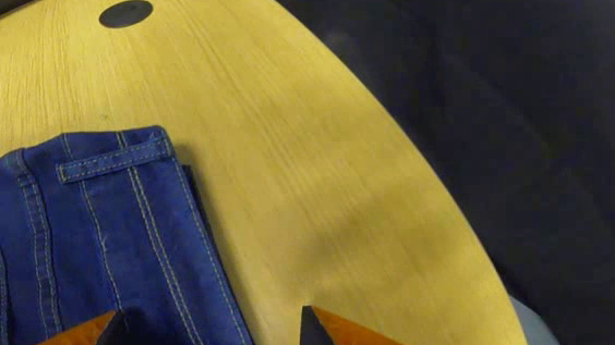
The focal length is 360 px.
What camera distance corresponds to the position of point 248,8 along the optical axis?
0.272 meters

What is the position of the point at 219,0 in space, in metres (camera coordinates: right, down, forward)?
(-0.070, -0.180, 0.277)

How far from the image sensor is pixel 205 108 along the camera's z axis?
0.209 metres

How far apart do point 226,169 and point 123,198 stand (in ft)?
0.192

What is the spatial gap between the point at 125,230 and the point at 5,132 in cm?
15.2

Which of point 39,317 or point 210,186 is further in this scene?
point 210,186

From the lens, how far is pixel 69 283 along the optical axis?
0.418 ft

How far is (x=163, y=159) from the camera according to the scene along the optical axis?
165mm

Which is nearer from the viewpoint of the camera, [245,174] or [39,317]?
[39,317]

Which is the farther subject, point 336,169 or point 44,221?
point 336,169

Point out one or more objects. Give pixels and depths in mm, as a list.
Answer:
- jeans [79, 232]: 141 mm

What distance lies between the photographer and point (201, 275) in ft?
0.480

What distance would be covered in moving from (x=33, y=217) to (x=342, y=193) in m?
0.165

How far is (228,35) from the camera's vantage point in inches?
9.83

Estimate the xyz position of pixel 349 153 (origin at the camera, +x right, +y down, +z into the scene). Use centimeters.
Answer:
(2.4, -1.2, 19.8)

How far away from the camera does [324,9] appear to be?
551 mm

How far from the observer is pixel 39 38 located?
0.778 feet

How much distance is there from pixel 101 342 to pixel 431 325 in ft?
0.486
